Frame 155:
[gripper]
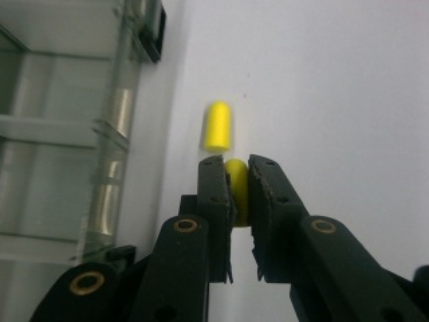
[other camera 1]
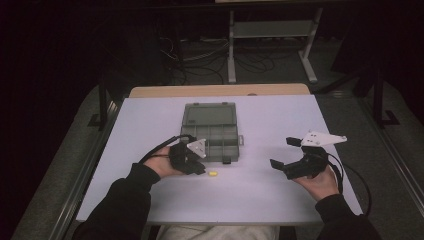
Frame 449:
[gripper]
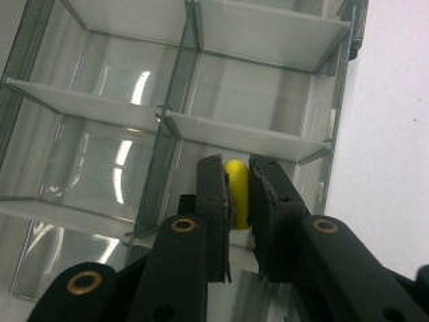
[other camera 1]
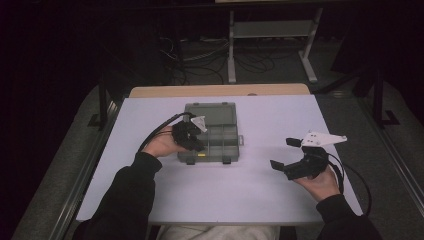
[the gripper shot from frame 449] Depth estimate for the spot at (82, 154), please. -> Around 14.9 cm.
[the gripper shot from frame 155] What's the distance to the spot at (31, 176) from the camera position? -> Around 14.3 cm.
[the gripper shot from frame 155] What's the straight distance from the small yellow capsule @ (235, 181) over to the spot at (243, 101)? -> Around 7.3 cm.
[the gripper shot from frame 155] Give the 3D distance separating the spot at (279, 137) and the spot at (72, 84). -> Around 11.1 cm.
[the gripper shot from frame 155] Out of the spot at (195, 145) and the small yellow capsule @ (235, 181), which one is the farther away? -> The spot at (195, 145).
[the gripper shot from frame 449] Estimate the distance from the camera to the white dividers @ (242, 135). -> Around 11.6 cm.
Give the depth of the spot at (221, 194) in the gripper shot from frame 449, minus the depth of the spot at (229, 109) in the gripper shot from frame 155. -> -6.9 cm.
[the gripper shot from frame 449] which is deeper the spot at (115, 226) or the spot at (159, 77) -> The spot at (159, 77).
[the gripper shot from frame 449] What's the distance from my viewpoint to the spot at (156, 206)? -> Around 13.2 cm.
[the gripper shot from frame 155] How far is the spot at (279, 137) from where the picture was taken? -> Around 15.0 cm.
